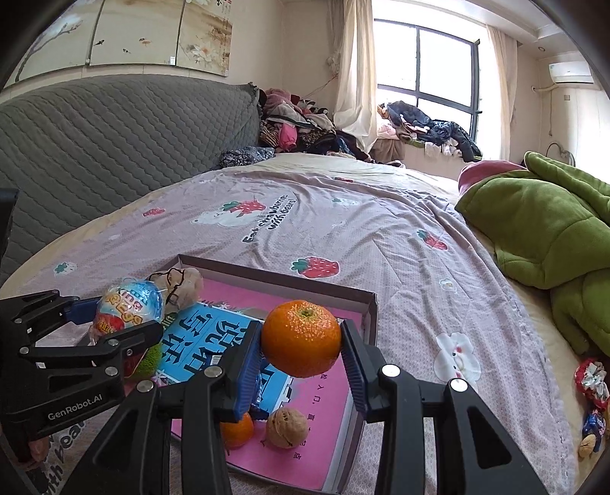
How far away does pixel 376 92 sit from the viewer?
186.7 centimetres

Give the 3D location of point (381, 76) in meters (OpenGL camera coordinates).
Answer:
(1.065, 2.597, -2.270)

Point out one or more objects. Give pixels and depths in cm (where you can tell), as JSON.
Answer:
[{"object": "grey quilted headboard", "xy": [114, 144]}, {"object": "tangerine", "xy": [300, 338], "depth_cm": 10.1}, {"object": "curtained window", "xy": [431, 72]}]

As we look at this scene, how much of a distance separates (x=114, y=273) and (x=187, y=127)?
960 millimetres

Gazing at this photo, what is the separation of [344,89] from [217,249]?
7.790ft

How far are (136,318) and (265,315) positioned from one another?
0.17 m

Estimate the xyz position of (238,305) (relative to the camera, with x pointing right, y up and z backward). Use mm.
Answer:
(-82, -50, -288)

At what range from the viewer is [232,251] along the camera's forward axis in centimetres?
40.6

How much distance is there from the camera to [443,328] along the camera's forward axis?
10.09 inches

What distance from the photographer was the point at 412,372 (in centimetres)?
20.8

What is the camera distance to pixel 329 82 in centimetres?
195.3

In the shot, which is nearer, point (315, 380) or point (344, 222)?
point (315, 380)

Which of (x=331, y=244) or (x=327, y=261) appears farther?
(x=331, y=244)

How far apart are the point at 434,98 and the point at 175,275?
358.2 centimetres

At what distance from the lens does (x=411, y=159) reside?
7.399 ft

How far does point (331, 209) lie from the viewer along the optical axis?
22.20 inches

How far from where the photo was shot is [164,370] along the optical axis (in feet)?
0.64

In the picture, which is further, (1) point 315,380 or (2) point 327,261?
(2) point 327,261
